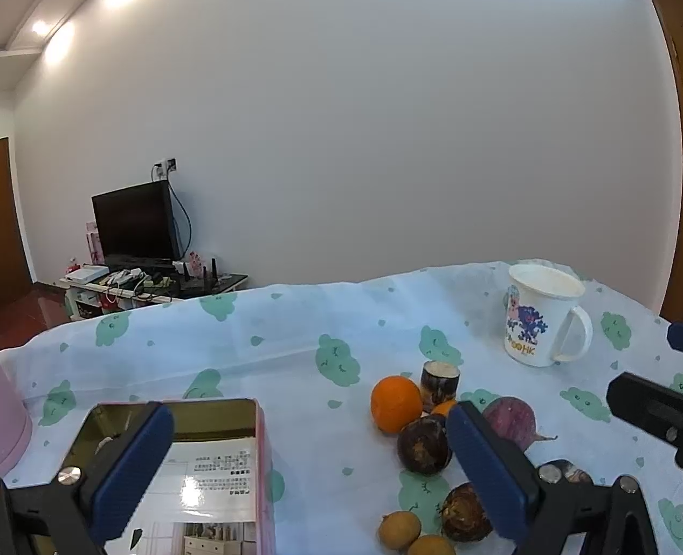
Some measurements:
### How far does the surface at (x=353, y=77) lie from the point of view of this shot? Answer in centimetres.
about 116.7cm

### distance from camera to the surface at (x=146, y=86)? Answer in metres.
about 1.446m

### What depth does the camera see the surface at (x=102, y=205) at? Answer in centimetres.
about 164.4cm

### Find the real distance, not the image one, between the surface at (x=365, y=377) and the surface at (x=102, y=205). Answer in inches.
about 82.4in

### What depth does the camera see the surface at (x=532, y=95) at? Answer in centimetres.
about 96.8cm

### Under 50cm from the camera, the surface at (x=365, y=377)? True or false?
true

